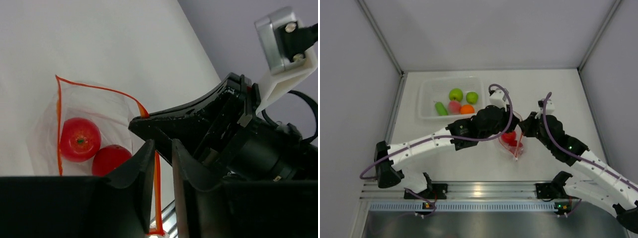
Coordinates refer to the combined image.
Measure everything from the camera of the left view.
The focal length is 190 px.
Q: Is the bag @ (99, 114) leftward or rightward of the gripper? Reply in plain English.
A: Left, judging by the image.
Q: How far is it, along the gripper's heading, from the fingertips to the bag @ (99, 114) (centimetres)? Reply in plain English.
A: 18.8 centimeters.
